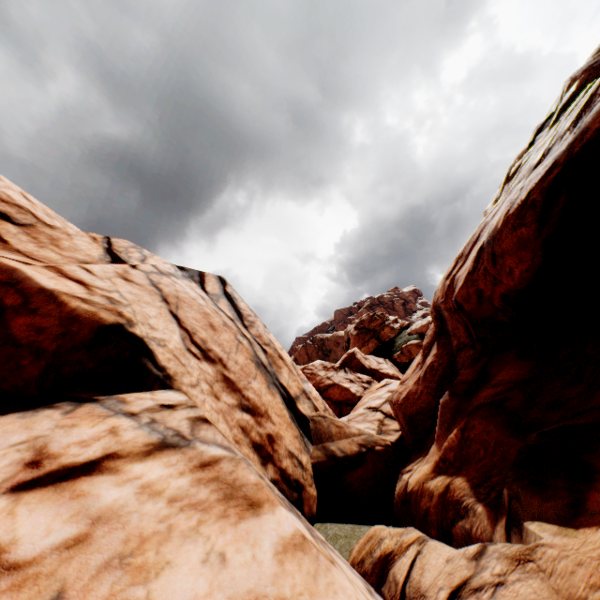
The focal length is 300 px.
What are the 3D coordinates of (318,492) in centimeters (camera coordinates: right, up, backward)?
(68, -715, -1113)

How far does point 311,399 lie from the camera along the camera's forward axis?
15469 mm

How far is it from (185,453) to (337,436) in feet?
30.8

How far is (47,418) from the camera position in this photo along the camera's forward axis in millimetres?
5277

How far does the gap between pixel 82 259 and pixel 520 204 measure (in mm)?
12594

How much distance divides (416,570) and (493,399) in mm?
3775

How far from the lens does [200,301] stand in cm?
1266

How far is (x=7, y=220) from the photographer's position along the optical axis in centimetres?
941

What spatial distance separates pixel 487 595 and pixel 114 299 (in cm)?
904

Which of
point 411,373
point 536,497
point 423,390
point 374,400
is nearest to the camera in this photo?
point 536,497

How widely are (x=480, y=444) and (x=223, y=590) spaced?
5.97 m

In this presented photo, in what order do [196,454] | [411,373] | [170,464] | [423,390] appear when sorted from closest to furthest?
[170,464], [196,454], [423,390], [411,373]

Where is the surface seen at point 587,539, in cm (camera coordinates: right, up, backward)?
(291, -243, -304)

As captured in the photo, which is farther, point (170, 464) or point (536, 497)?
point (170, 464)

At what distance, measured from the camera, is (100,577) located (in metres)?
3.10

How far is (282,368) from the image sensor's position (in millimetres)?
14883

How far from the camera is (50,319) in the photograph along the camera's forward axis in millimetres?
6398

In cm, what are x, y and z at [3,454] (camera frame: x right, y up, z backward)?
(-432, -224, -436)

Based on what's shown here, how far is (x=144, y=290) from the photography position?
380 inches

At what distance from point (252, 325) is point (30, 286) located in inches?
380

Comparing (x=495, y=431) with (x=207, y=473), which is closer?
(x=207, y=473)

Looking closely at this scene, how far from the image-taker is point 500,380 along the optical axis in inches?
274

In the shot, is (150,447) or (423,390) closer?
(150,447)
